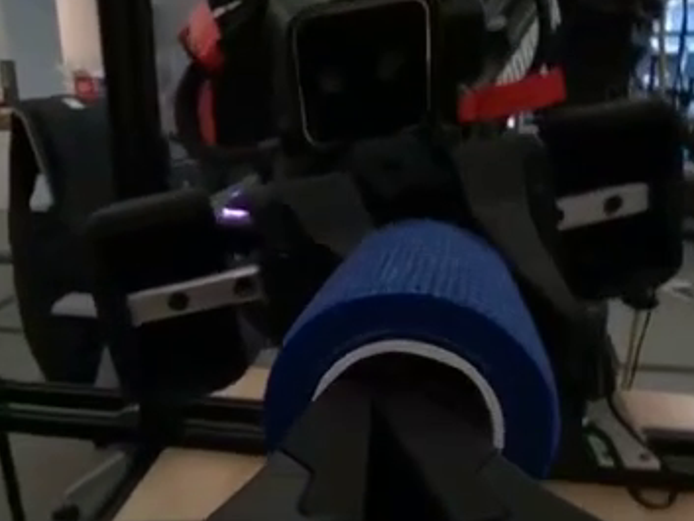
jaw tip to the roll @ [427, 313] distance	0.02 metres
